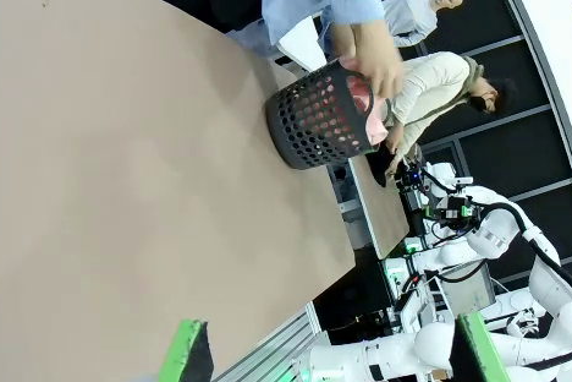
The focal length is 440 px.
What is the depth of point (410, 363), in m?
1.025
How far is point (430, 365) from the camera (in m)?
0.987
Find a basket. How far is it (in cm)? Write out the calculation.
Position in the image: (317, 123)
Edges: (273, 139), (373, 96)
Apparent size = √((373 − 273)² + (139 − 96)²) = 109 px
Real size ≈ 23.5 cm
Distance = focal length × real size / apparent size = 440 × 23.5 / 109 = 94.9 cm
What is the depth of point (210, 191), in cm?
66.5
